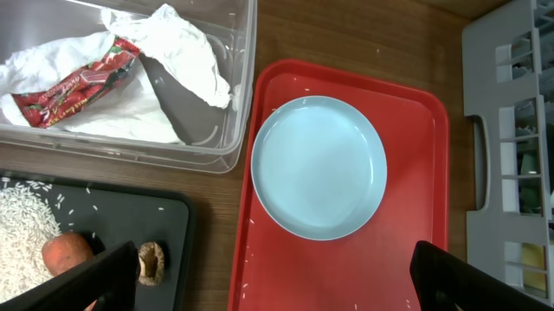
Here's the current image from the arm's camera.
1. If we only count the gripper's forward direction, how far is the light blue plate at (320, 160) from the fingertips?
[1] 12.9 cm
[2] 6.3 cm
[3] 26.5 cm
3
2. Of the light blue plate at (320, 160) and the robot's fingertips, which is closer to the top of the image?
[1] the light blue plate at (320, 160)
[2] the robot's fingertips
1
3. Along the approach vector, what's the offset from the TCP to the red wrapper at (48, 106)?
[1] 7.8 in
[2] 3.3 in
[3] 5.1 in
1
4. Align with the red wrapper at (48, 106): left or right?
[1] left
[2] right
1
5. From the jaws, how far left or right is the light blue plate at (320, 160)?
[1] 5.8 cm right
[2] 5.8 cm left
1
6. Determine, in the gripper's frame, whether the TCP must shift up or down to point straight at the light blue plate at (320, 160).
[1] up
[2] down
2
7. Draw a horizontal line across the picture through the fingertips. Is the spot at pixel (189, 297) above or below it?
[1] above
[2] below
2
